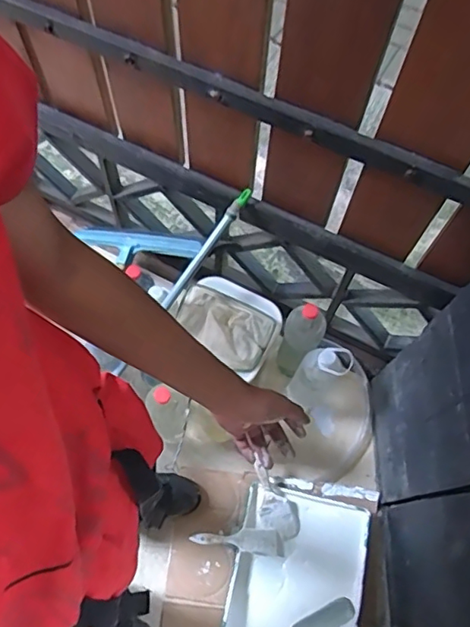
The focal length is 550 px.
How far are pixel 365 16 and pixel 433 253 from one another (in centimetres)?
43.3

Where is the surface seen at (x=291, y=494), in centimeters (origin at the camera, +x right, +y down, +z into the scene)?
(13.4, 42.9, 128.4)

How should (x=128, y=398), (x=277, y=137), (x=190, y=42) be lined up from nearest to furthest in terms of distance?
(x=128, y=398) < (x=190, y=42) < (x=277, y=137)

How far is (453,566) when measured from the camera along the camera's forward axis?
931 millimetres

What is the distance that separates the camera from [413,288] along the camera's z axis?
111.2 centimetres

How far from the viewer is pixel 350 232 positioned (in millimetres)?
1162

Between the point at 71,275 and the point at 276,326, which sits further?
the point at 276,326

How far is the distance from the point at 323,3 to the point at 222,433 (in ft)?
2.999

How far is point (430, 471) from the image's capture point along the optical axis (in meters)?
1.034

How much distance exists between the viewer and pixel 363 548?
4.068 ft

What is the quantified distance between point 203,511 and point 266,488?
161 millimetres

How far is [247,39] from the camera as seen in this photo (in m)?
0.842

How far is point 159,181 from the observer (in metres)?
1.232

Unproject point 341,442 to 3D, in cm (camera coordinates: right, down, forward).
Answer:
(26.4, 32.3, 137.7)

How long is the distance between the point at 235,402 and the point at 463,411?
492mm

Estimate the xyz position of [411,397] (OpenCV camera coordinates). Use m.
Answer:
(0.361, 0.175, 1.152)

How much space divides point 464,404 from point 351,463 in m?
0.502

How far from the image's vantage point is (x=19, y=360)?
0.269 metres

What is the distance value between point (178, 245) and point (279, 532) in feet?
2.288

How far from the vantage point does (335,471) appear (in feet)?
4.364

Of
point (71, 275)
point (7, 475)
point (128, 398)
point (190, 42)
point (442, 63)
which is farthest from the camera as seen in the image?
point (190, 42)

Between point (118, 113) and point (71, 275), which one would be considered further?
point (118, 113)

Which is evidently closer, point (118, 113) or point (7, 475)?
point (7, 475)
